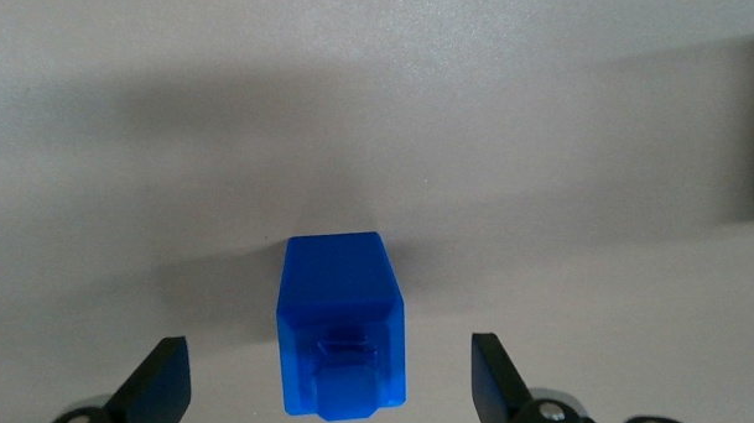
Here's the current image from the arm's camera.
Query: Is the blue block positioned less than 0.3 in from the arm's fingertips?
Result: no
